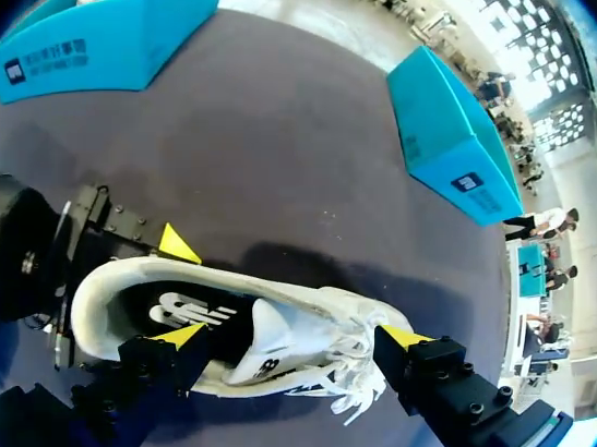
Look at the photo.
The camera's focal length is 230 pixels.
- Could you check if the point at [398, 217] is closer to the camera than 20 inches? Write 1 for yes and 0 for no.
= 1
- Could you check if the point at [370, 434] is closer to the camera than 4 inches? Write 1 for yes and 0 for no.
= 0
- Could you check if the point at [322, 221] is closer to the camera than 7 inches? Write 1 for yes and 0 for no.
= 0
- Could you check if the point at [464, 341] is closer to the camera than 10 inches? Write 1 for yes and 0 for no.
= 0
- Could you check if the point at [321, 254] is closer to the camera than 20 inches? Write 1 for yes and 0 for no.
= 1
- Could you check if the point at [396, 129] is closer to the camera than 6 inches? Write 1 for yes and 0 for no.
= 0
